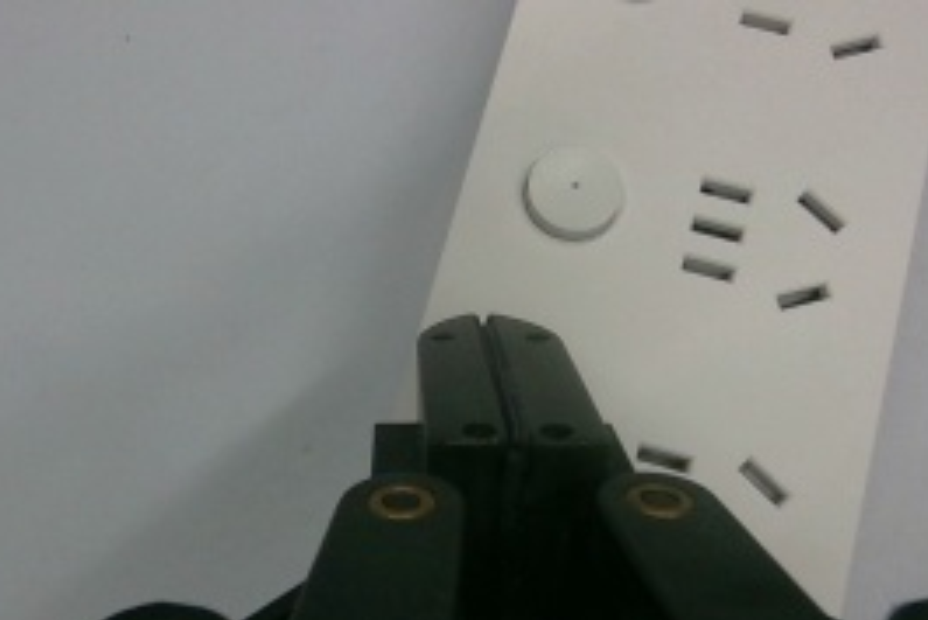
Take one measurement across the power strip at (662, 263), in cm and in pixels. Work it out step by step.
Physical size ≈ 6.6 cm
Edges: (455, 223), (898, 309)
Size in the image = sqrt((898 - 455)^2 + (309 - 223)^2) = 451 px
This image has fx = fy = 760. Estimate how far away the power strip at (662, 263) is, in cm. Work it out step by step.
Depth = focal length * physical size / size in the image = 760 * 6.6 / 451 = 11.1 cm
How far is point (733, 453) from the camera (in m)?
0.107
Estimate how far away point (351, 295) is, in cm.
14.5
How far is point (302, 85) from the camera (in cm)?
15.4
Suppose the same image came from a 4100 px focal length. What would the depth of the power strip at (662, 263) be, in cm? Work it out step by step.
Depth = focal length * physical size / size in the image = 4100 * 6.6 / 451 = 60.0 cm
